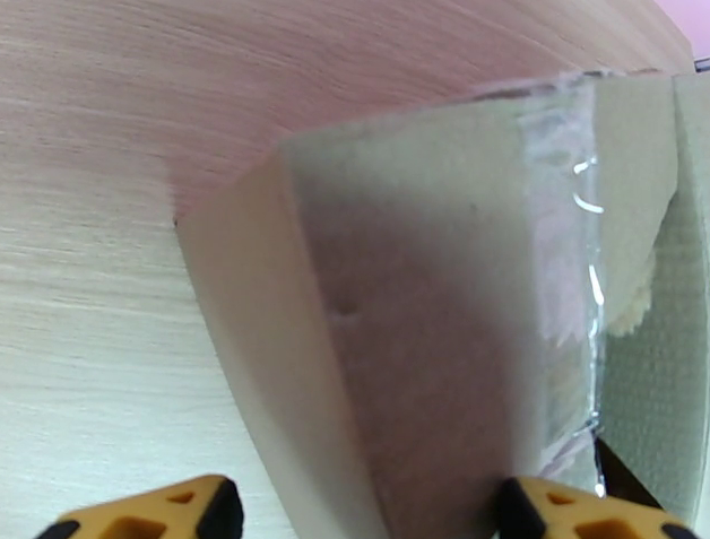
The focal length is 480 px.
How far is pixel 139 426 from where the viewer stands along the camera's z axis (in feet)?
0.641

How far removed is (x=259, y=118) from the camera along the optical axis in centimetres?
22.0

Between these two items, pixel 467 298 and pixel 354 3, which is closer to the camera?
pixel 467 298

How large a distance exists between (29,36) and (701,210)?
27.7cm

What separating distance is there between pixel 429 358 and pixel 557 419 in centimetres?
4.2

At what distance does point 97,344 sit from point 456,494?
171mm

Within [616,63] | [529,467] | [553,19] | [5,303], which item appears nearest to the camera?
[529,467]

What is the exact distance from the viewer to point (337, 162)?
65mm

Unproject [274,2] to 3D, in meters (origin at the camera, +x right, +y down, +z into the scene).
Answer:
(-0.044, -0.141, 0.219)

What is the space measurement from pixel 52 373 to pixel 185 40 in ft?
0.552

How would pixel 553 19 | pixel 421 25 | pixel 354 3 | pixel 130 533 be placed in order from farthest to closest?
pixel 553 19, pixel 421 25, pixel 354 3, pixel 130 533

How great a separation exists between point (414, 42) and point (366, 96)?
54 millimetres

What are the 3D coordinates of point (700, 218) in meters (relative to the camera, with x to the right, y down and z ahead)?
(0.097, -0.014, 0.106)

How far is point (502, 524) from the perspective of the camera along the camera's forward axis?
8.7cm

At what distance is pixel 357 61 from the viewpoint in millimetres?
244

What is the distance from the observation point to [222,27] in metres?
0.208

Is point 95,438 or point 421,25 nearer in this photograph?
point 95,438

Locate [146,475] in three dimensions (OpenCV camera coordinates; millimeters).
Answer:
(-101, 99, 196)

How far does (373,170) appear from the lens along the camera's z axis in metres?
0.066

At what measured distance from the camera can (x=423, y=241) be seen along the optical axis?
0.070m

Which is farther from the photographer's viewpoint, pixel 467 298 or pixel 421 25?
pixel 421 25

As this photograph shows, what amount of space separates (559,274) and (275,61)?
0.624ft

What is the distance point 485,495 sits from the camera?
84 mm
